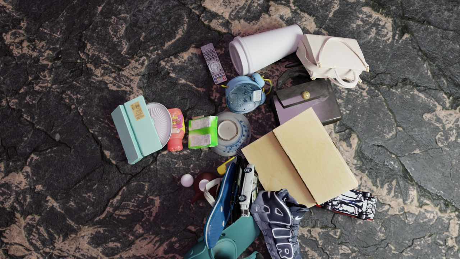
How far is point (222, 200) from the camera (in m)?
0.890
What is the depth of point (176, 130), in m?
1.025
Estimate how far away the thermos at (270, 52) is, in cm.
105.4
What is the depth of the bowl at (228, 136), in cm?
103.7
